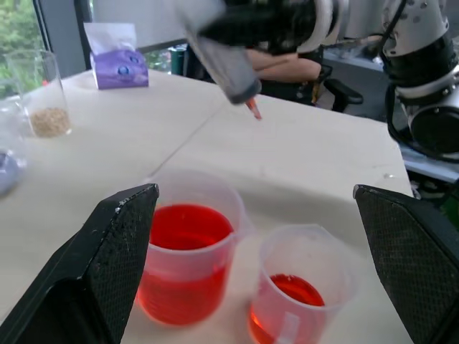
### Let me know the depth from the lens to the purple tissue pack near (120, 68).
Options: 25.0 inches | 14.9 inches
25.0 inches

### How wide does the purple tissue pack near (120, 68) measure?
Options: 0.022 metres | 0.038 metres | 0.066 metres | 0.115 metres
0.115 metres

